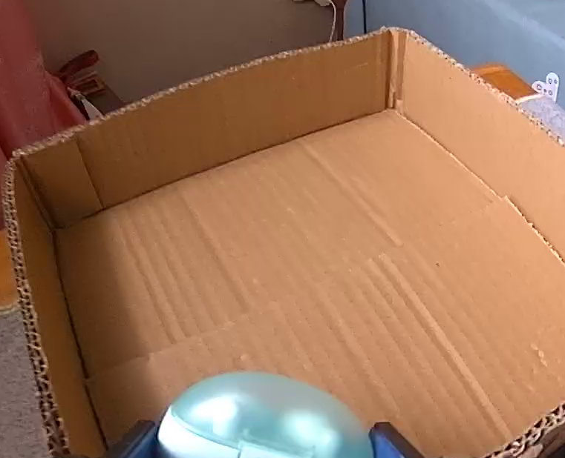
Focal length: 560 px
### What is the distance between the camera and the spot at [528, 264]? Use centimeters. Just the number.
26.6

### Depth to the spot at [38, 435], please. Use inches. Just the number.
9.0

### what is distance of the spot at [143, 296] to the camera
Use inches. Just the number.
10.7

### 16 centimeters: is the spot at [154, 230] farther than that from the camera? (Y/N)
Y

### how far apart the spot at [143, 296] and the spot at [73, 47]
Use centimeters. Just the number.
103.7

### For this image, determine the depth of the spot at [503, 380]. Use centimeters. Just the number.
22.4

